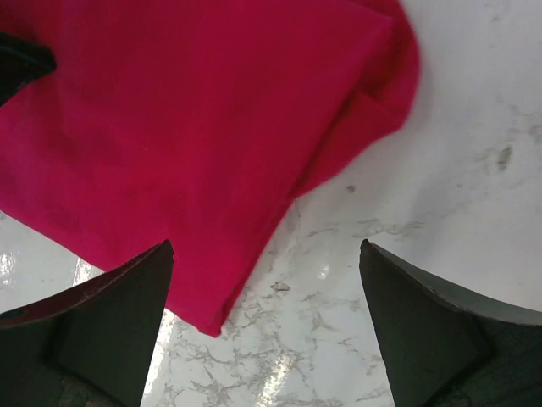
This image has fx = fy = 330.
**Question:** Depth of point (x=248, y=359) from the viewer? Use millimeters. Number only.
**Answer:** 247

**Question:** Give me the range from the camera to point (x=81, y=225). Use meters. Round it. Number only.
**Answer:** 0.24

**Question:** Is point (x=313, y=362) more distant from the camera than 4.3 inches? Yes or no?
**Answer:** Yes.

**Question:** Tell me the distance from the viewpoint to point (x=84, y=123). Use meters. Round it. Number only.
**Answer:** 0.22

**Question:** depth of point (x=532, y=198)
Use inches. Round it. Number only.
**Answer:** 7

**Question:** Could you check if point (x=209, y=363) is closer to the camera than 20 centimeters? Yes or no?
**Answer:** No.

